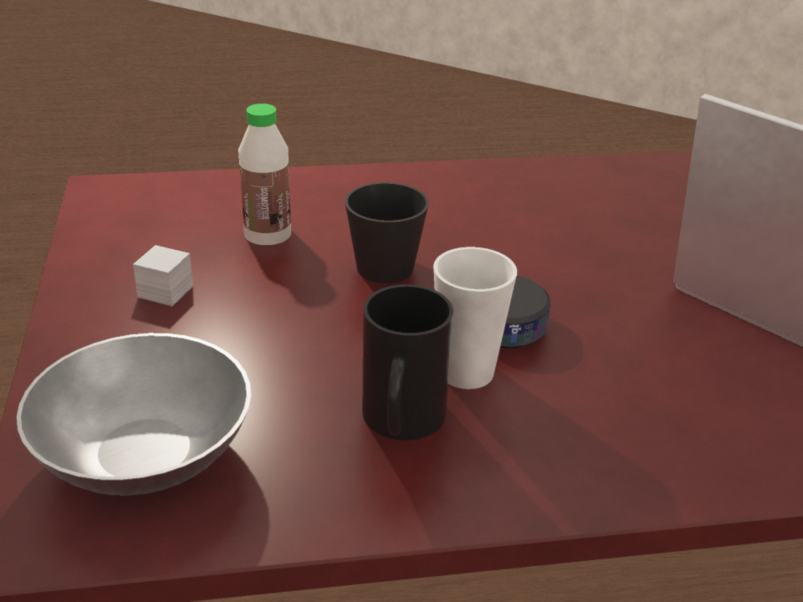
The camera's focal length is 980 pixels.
> How far does the camera sit from the cup at <475, 310>?
0.816 meters
> Please report the distance between the lens and the bottle at <264, 179>.
1.027 meters
> Next, the distance between the surface at <741, 246> and the cup at <475, 310>.
0.294 meters
> distance from camera to the surface at <741, 246>?
0.933 meters
> What is the depth value of the mug at <406, 361>?
0.769 meters
> At what distance from the camera does the surface at <401, 313> appear?
0.827 meters
